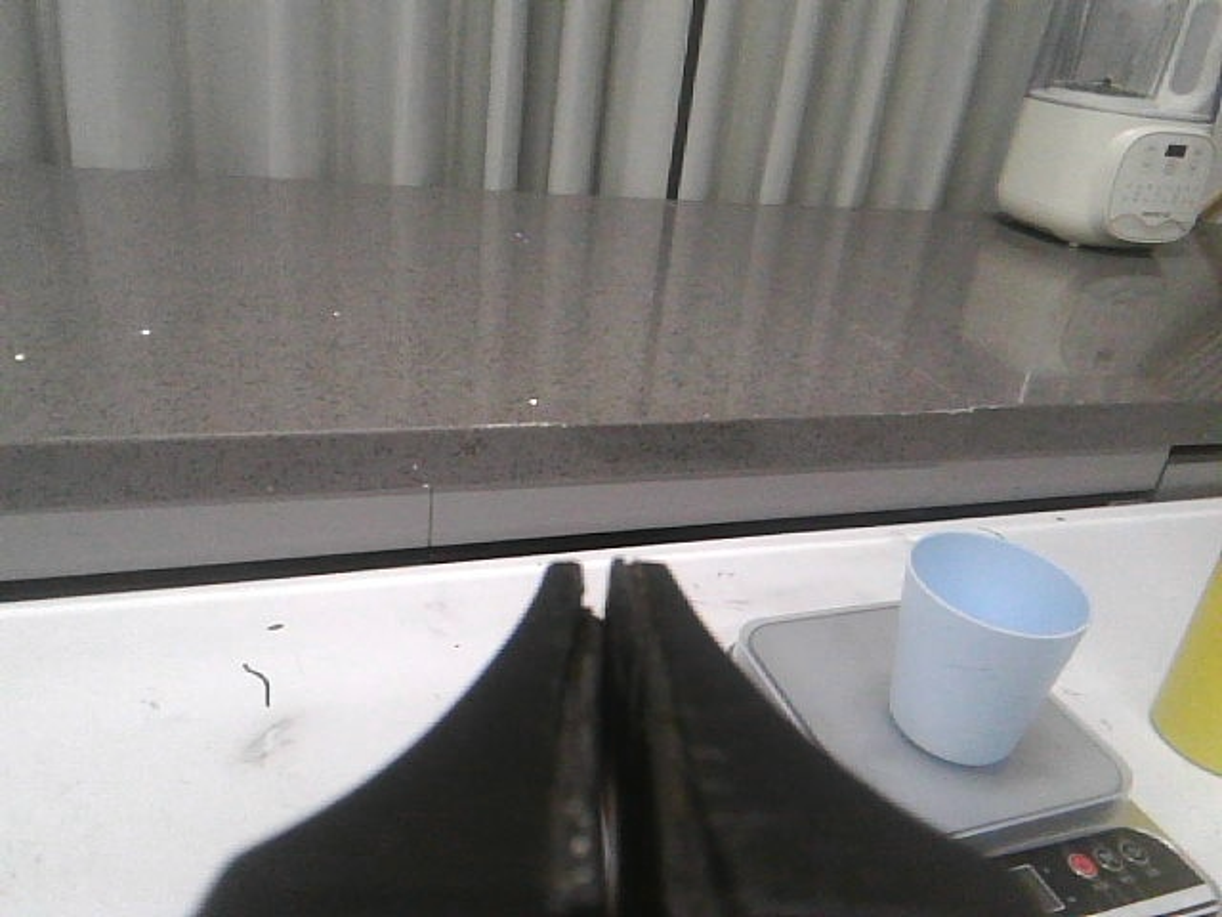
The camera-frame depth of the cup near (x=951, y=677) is 40 centimetres.
